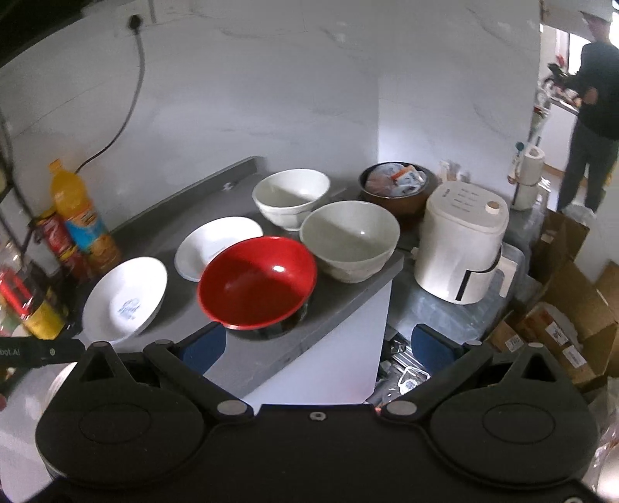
Looking through the camera, pixel <147, 43> is about 41.2 cm away.
Checking pixel <363, 256> against pixel <422, 234>, the farther from the camera turns out to be pixel <422, 234>.
The direct distance between pixel <218, 18> and pixel <147, 43> works out to 18.2 cm.
From the camera's viewpoint, the farther of pixel <218, 18> and pixel <289, 109> is pixel <289, 109>.
Measured in 3D, the distance from pixel <289, 109> to pixel <422, 234> is 50.8 cm.
In this image, the depth of pixel <196, 64> is roughly 51.8 cm.
The estimated depth of pixel <477, 144> from the camera is 76.7 cm.
Measured point to point, pixel <477, 144> and pixel <196, 64> are 83.4 cm apart.
